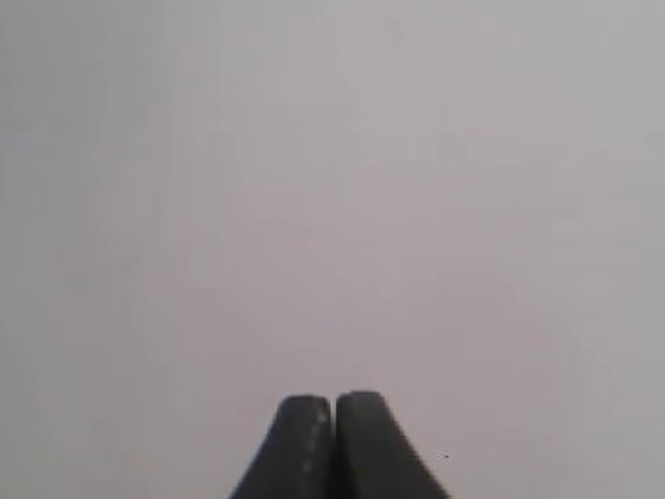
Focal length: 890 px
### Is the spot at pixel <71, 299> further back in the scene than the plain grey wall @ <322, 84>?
yes

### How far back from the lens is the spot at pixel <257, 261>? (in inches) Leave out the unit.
28.0

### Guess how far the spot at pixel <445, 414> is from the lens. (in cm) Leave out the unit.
69.9

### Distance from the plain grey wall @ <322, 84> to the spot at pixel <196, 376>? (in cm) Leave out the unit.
26.9

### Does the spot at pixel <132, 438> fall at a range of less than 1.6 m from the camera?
yes

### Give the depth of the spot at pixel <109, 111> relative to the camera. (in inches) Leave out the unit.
28.2

